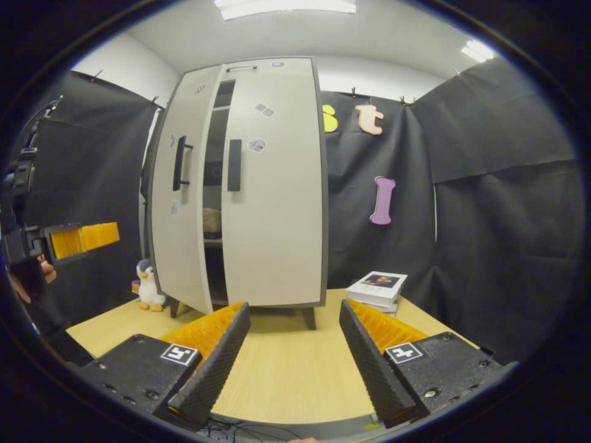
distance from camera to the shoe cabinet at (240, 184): 44 cm
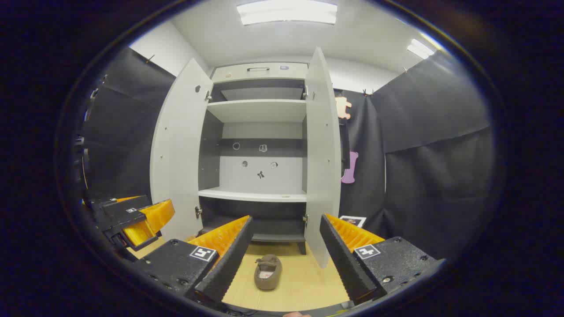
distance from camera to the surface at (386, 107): 90 cm
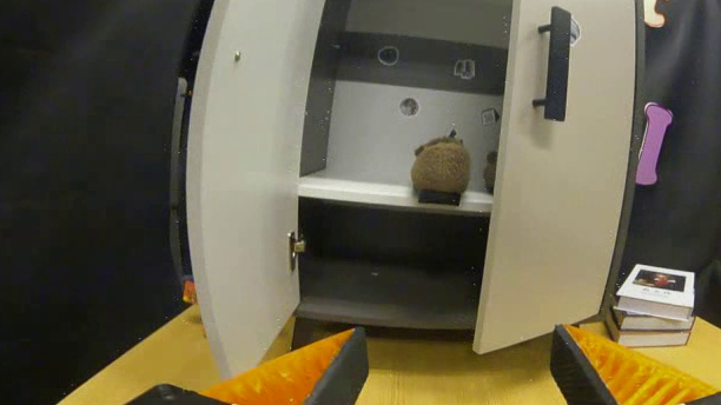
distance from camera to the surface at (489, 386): 50 cm
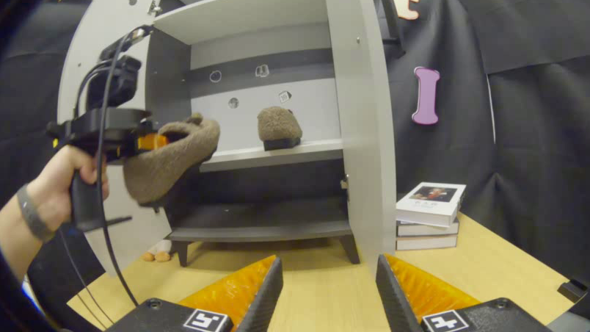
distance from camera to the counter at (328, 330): 30 cm
